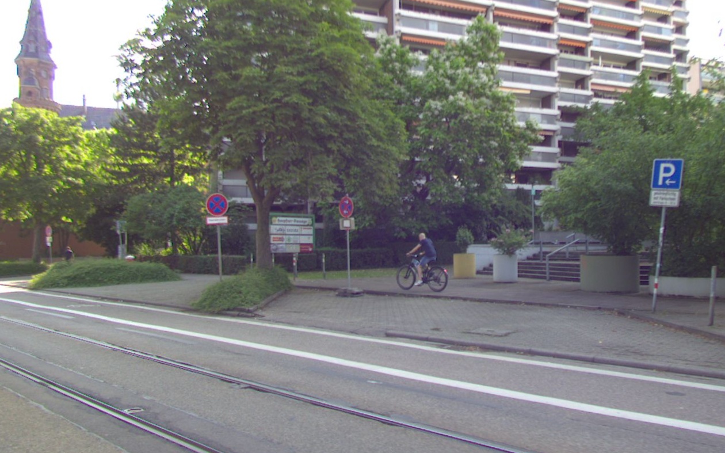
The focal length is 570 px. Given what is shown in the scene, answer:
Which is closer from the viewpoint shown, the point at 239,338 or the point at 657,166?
the point at 239,338

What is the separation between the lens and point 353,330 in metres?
11.3

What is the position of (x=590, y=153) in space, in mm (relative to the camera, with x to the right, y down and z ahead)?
(19201, -5952, 46870)

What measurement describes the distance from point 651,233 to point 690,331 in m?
5.96

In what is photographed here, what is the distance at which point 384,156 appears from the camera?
56.8 feet

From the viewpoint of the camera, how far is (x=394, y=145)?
1734cm

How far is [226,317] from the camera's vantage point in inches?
566

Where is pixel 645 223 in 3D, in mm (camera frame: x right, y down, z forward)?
(7302, -77, 14162)

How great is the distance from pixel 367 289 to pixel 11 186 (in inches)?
1046

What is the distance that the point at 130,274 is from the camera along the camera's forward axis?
25.3m

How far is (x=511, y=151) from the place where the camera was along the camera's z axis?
29684 mm

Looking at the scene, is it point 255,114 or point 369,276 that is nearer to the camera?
point 255,114

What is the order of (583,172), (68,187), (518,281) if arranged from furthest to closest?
(583,172)
(68,187)
(518,281)

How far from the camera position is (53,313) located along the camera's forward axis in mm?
16675

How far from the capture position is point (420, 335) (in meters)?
10.2

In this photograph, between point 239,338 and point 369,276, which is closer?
point 239,338

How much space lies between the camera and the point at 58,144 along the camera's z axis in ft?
123

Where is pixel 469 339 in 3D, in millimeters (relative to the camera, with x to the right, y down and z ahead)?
(1798, 1840, 9425)

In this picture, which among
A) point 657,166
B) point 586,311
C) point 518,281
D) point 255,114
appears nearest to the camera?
point 586,311

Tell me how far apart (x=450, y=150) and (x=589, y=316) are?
18.1 metres

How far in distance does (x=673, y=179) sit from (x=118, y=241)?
36390 millimetres

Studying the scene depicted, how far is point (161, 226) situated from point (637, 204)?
2789 centimetres

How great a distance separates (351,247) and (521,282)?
523 inches
